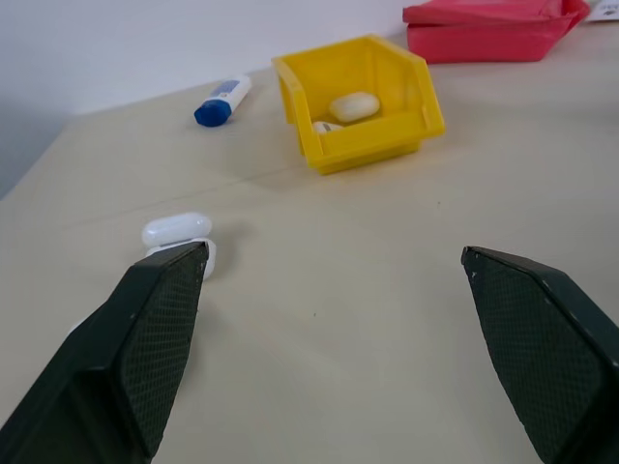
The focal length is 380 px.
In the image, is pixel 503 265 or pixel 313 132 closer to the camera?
pixel 503 265

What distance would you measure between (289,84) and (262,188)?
104 mm

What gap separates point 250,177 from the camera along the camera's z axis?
1.287 ft

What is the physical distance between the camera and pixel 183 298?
3.29 inches

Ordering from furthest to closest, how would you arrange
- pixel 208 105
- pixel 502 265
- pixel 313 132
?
pixel 208 105, pixel 313 132, pixel 502 265

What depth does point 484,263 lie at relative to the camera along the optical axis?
0.304ft

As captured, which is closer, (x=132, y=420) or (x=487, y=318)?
(x=132, y=420)

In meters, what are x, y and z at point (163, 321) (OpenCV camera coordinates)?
(-0.027, 0.016, 0.072)

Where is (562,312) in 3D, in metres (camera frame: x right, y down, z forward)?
(0.044, 0.013, 0.065)

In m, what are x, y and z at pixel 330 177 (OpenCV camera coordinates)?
(0.021, -0.054, 0.356)

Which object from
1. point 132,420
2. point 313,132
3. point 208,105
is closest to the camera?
point 132,420

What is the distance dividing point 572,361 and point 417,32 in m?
0.590

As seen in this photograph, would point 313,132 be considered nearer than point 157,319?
No

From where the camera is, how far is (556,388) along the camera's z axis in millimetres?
65

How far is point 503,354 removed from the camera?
81mm

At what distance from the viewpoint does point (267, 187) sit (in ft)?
1.209

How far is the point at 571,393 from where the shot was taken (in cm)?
6.2

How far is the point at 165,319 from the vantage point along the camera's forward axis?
7.3 cm

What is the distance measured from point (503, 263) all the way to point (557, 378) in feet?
0.086

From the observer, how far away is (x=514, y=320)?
78 mm

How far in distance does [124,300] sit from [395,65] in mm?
389

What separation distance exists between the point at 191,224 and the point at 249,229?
0.166ft

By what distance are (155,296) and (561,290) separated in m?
0.074
